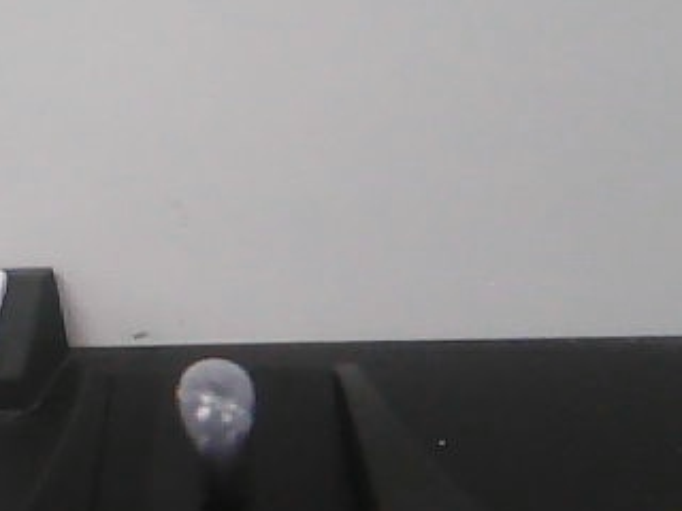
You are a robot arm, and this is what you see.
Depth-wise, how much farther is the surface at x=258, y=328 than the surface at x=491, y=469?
15 centimeters

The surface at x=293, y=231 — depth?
75 centimeters

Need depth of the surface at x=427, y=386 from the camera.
72 centimeters

